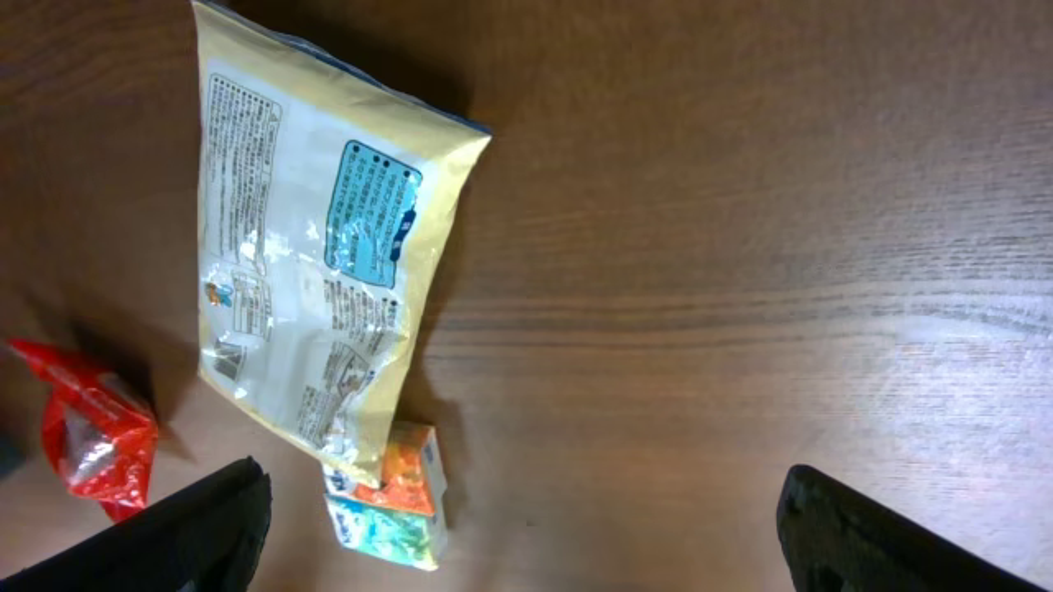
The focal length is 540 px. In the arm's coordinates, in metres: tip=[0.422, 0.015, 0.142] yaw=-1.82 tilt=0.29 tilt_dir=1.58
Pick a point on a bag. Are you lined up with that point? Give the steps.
Bag: pixel (313, 247)
Going straight down, the gripper lands at: (625, 212)
Offset right in the picture ≈ -0.129 m
Offset up in the picture ≈ -0.017 m
Picture right, in the arm's axes = (cos(yaw), sin(yaw)) = (cos(-1.82), sin(-1.82)) = (-0.247, -0.969)
Picture up, in the arm's axes = (-sin(yaw), cos(yaw)) = (0.969, -0.247)
Move = offset right × picture right + offset up × picture up = -0.129 × (-0.247, -0.969) + (-0.017) × (0.969, -0.247) = (0.015, 0.129) m
Target = tip + move = (0.422, 0.015) + (0.015, 0.129) = (0.437, 0.144) m
Length of the move = √(0.015² + 0.129²) = 0.130 m
Lined up (within 0.02 m)? 0.130 ≥ 0.02, so no
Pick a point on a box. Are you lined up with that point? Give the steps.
Box: pixel (392, 492)
Going straight down, the gripper lands at: (625, 212)
Offset right in the picture ≈ -0.119 m
Offset up in the picture ≈ -0.181 m
Picture right, in the arm's axes = (cos(yaw), sin(yaw)) = (cos(-1.82), sin(-1.82)) = (-0.247, -0.969)
Picture up, in the arm's axes = (-sin(yaw), cos(yaw)) = (0.969, -0.247)
Move = offset right × picture right + offset up × picture up = -0.119 × (-0.247, -0.969) + (-0.181) × (0.969, -0.247) = (-0.146, 0.160) m
Target = tip + move = (0.422, 0.015) + (-0.146, 0.160) = (0.276, 0.175) m
Length of the move = √((-0.146)² + 0.160²) = 0.217 m
Lined up (within 0.02 m)? 0.217 ≥ 0.02, so no
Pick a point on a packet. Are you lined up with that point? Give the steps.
Packet: pixel (91, 430)
Going straight down, the gripper lands at: (625, 212)
Offset right in the picture ≈ -0.333 m
Offset up in the picture ≈ -0.172 m
Picture right, in the arm's axes = (cos(yaw), sin(yaw)) = (cos(-1.82), sin(-1.82)) = (-0.247, -0.969)
Picture up, in the arm's axes = (-sin(yaw), cos(yaw)) = (0.969, -0.247)
Move = offset right × picture right + offset up × picture up = -0.333 × (-0.247, -0.969) + (-0.172) × (0.969, -0.247) = (-0.084, 0.365) m
Target = tip + move = (0.422, 0.015) + (-0.084, 0.365) = (0.338, 0.380) m
Length of the move = √((-0.084)² + 0.365²) = 0.375 m
Lined up (within 0.02 m)? 0.375 ≥ 0.02, so no
